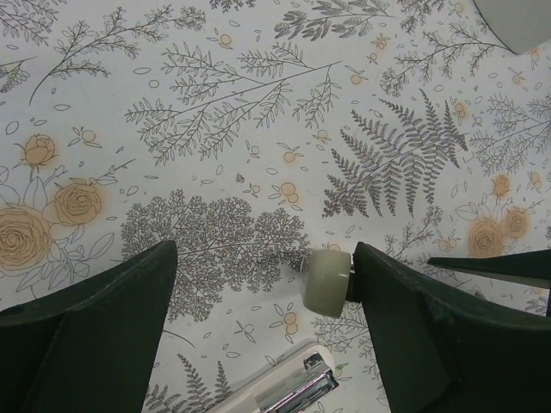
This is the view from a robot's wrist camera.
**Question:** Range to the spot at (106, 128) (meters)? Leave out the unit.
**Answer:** 0.219

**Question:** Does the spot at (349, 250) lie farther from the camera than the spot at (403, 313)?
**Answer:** yes

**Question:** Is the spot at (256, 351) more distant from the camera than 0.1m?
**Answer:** yes

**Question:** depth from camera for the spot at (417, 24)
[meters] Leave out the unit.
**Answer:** 0.292

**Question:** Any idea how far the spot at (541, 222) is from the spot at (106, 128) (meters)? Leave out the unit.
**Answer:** 0.393

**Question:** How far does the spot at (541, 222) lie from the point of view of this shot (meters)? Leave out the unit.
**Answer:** 0.325

